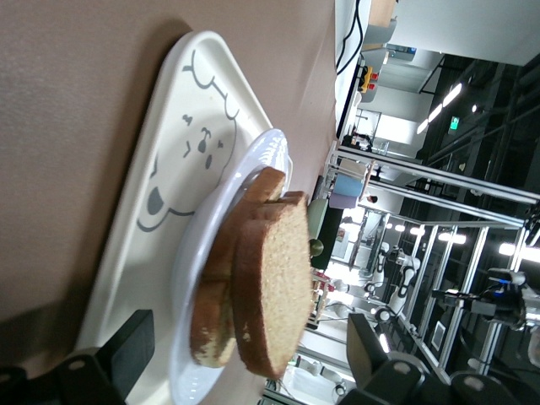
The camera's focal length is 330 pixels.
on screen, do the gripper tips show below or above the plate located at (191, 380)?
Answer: The gripper tips appear above the plate located at (191, 380) in the camera image.
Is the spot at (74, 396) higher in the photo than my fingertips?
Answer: No.
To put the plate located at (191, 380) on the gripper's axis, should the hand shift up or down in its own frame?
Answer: Move down.
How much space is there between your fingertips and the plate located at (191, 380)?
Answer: About 3.8 in straight-line.
